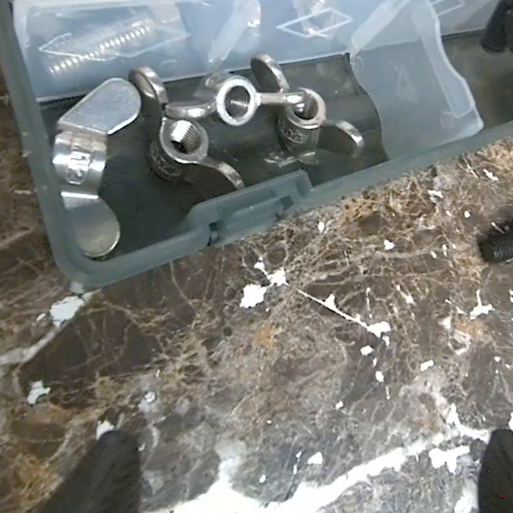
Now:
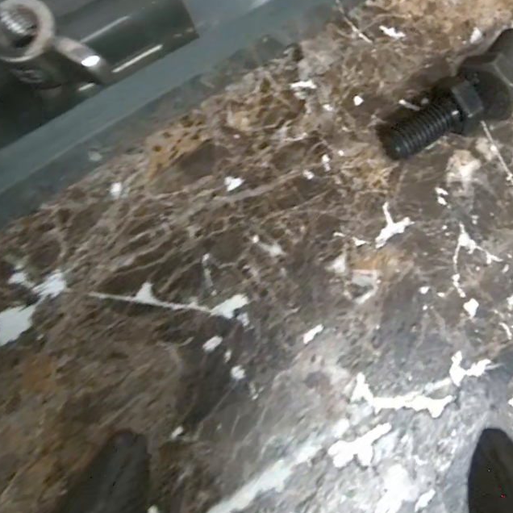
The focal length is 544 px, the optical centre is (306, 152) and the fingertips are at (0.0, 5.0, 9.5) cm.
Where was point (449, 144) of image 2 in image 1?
out of view
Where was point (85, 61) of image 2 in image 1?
[355, 139]
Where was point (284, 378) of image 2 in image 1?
[407, 391]
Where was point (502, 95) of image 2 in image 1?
out of view
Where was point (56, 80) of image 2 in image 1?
[310, 144]
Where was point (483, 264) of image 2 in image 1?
out of view
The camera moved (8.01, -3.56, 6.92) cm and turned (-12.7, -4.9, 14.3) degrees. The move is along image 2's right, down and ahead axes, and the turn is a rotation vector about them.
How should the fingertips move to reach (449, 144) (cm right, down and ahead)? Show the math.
In image 1: out of view, so can't triangulate
Depth ≈ 19.3 cm
Right of the camera = (x - centre x) × depth / focal length = (449 - 306) × 19.3 / 544 = 5.1 cm
Down from the camera = (y - centre y) × depth / focal length = (144 - 152) × 19.3 / 544 = -0.3 cm
Offset = (right, down, depth) - fingertips = (5.1, -0.3, 19.3) - (0.0, 5.0, 9.5) = (5.1, -5.3, 9.8) cm
Between the fingers? no
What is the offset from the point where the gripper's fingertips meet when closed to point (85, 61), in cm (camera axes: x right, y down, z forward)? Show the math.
In image 1: (355, 139)
Lens distortion: small
Corrected for the turn = (355, 139) rotated by (12.7, 4.9, -14.3) degrees = (384, -2)
Disparity in x = 384 - 85 = 299 px
Pixels from centre = 384 - 306 = 78 px
Depth = (focal length × move right - pixels from centre × move ahead) / disparity = (544 × 8.01 - 78 × 6.92) / 299 = (4357.44 - 539.76) / 299 = 3817.68 / 299 = 12.8 cm
Right of the camera = (x - centre x) × depth / focal length = (85 - 306) × 12.8 / 544 = -5.2 cm
Down from the camera = (y - centre y) × depth / focal length = (61 - 152) × 12.8 / 544 = -2.1 cm
Offset = (right, down, depth) - fingertips = (-5.2, -2.1, 12.8) - (0.0, 5.0, 9.5) = (-5.2, -7.1, 3.3) cm
Between the fingers? no
